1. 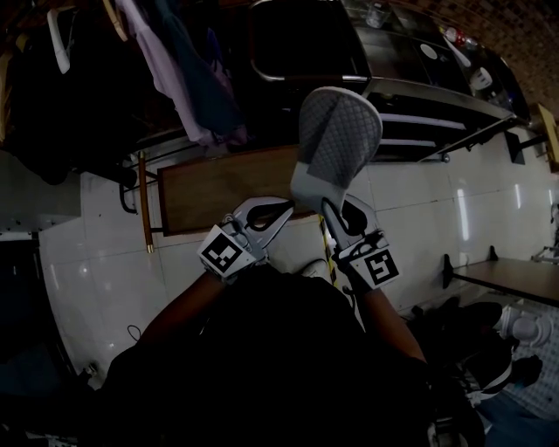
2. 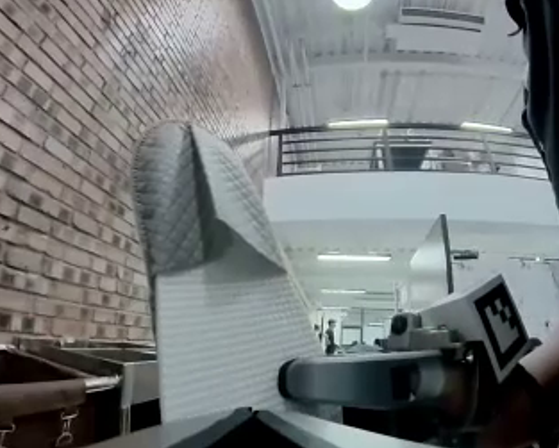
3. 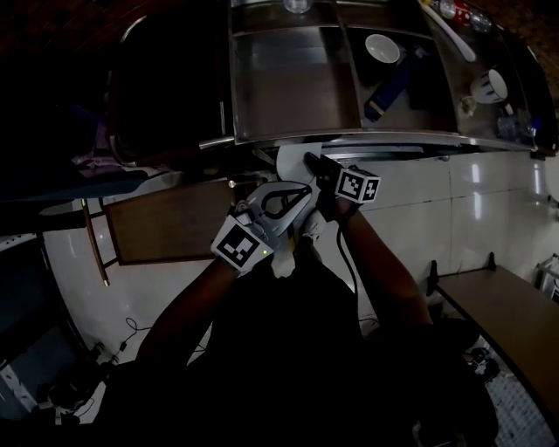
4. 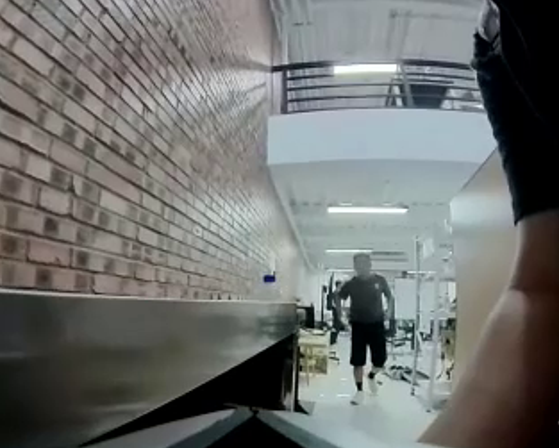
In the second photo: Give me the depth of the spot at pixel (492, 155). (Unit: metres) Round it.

3.4

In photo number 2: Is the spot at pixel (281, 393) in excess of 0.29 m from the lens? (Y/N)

N.

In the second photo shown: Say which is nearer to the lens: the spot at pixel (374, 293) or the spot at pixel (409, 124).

spot at pixel (409, 124)

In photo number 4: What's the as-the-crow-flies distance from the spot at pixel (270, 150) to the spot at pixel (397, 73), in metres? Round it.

1.9

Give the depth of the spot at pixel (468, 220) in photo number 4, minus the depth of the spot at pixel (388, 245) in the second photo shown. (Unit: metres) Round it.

-2.2

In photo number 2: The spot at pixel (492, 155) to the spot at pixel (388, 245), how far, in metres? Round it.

2.0

